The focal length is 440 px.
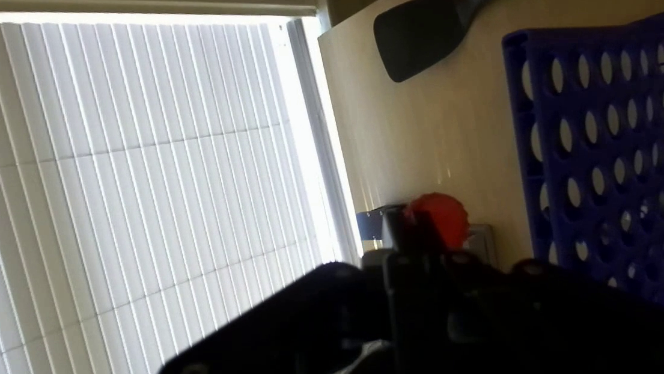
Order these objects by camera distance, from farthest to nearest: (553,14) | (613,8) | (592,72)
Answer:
(553,14), (613,8), (592,72)

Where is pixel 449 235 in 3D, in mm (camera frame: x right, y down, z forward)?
(41, 17, 156)

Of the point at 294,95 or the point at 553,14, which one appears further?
the point at 294,95

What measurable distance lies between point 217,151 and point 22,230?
285 mm

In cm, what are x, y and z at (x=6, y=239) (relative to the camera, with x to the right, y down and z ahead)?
(-41.1, 6.6, 55.7)

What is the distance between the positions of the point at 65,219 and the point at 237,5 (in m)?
0.419

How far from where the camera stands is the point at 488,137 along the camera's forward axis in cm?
54.9

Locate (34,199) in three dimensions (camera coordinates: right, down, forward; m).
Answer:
(-0.390, 0.016, 0.577)

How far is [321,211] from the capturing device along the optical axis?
835 mm

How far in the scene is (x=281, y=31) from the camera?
31.96 inches

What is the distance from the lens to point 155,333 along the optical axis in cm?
65.6

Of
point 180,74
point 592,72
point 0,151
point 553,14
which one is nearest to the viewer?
point 592,72

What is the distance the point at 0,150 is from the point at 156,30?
274 millimetres

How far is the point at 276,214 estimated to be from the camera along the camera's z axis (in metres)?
0.781

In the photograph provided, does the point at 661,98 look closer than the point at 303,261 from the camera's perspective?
Yes

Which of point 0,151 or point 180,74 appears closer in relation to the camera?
point 0,151

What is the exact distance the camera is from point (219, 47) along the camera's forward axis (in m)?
0.737

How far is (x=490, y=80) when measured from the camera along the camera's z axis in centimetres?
53.0

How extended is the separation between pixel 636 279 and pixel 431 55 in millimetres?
362

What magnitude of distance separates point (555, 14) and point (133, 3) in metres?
0.551

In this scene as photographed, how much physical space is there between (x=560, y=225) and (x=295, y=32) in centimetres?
68.2

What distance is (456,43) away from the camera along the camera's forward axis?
548mm

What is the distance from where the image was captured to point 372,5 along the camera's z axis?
660 mm
